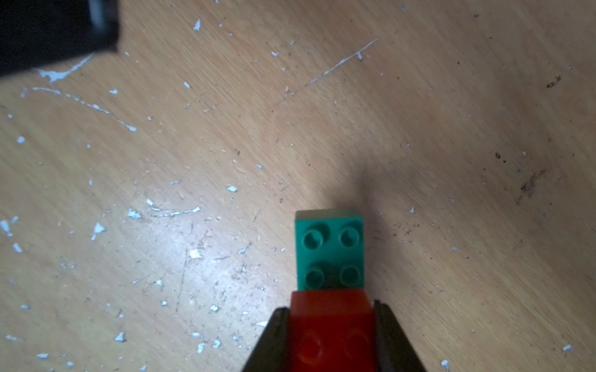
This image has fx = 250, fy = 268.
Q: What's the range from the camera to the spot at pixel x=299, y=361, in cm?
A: The depth is 7.9 centimeters.
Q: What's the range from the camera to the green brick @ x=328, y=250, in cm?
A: The depth is 10.9 centimeters.
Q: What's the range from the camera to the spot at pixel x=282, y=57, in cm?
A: The depth is 17.6 centimeters.
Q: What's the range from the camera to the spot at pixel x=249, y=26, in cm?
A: The depth is 17.4 centimeters.
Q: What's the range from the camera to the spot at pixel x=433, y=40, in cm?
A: The depth is 17.3 centimeters.
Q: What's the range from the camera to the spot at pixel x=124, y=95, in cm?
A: The depth is 18.1 centimeters.
